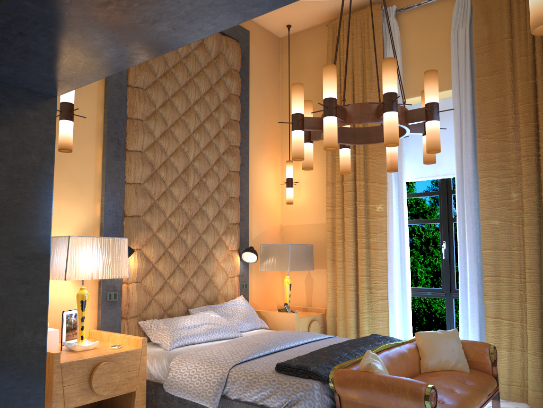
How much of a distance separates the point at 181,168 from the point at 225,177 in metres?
0.66

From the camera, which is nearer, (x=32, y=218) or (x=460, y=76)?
(x=32, y=218)

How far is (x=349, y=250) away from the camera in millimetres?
5180

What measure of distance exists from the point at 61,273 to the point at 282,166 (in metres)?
3.50

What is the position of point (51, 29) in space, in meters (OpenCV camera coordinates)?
(-0.80, -0.67, 1.71)

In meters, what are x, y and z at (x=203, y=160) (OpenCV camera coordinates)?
(-0.70, -0.55, 4.86)

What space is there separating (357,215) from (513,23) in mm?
2358

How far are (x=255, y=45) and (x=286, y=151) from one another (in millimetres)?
1357

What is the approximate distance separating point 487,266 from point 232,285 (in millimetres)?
2559

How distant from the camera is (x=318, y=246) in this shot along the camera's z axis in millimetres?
5681

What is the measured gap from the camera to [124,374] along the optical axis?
3281 mm

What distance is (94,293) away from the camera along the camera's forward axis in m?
3.90

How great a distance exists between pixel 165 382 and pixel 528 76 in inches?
158

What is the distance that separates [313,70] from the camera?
5914 millimetres

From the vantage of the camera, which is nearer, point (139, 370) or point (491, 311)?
point (139, 370)

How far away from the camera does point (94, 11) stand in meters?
1.59

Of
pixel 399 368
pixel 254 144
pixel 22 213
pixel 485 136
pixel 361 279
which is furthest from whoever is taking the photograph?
pixel 254 144

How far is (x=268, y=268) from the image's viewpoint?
17.2ft

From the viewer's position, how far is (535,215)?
162 inches

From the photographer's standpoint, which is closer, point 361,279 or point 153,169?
point 153,169

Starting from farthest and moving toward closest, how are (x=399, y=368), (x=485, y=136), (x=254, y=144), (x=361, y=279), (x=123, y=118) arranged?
(x=254, y=144) > (x=361, y=279) > (x=485, y=136) > (x=123, y=118) > (x=399, y=368)

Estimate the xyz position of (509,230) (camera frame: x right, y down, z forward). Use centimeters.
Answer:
(218, 15, 431)

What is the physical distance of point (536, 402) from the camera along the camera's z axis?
400cm
